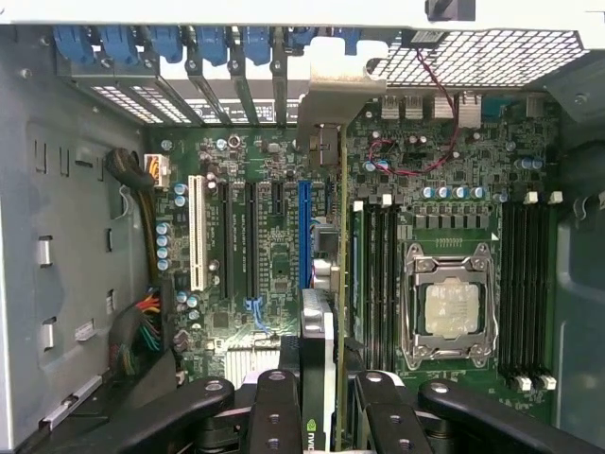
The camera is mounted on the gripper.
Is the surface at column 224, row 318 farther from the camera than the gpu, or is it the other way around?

The surface at column 224, row 318

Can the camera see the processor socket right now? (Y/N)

Y

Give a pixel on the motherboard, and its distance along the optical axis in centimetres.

column 260, row 246, 29cm

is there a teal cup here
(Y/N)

N

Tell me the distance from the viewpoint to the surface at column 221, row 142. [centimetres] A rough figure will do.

29cm

